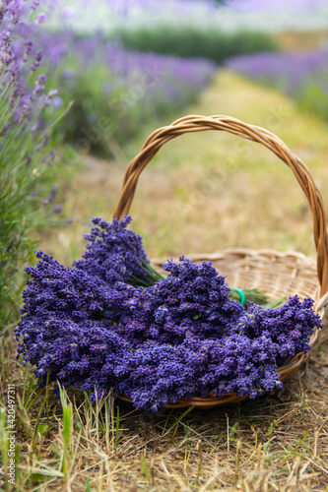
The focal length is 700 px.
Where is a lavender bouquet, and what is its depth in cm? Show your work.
Pixel: (152, 326)
Endpoints: (25, 305), (308, 349)
Span in the image = √((308 − 25)² + (349 − 305)²) = 286 px
Real span ≈ 42.0 cm
Distance = focal length × real span / span in the image = 700 × 42.0 / 286 = 102.8 cm
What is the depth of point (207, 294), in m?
1.043
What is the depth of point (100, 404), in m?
1.016
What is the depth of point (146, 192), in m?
1.494
